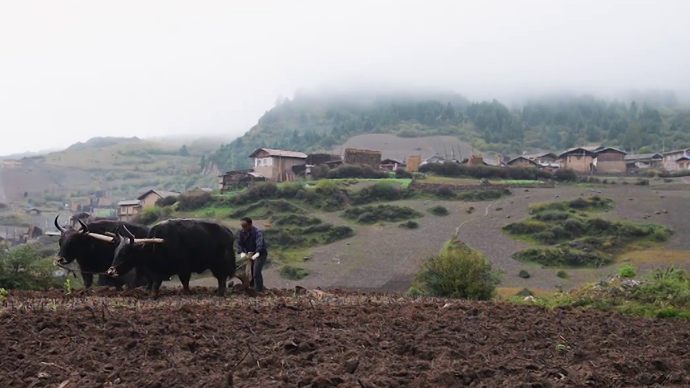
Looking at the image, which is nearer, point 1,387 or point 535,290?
point 1,387

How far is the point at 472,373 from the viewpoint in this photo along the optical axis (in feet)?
29.3

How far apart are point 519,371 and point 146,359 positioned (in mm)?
4922

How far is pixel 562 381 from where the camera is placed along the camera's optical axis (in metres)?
9.00

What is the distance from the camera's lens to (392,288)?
56.6m

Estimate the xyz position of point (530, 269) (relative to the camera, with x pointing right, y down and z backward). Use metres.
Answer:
(16.20, 6.63, -62.81)

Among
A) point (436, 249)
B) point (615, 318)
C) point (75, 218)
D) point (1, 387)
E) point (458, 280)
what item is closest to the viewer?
point (1, 387)

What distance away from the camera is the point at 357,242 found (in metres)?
72.8

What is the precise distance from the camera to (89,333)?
11.1 metres

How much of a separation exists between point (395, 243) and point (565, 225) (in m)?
17.9

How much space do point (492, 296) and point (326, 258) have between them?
124 feet

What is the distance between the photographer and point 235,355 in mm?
9797

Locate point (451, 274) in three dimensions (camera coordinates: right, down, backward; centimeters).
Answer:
(446, 340, -3006)

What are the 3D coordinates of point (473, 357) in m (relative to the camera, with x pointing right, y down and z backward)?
(1.82, 2.33, -10.15)

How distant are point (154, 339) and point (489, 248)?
201 ft

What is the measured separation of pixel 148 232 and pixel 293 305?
235 inches

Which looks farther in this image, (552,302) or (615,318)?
(552,302)

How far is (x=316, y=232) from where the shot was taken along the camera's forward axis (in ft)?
250

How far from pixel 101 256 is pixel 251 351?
13.1m

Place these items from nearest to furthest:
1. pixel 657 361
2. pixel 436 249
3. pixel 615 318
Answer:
pixel 657 361 → pixel 615 318 → pixel 436 249

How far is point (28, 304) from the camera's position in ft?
48.5

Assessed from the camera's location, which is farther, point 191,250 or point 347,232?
point 347,232

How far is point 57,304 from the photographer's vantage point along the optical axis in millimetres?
14994
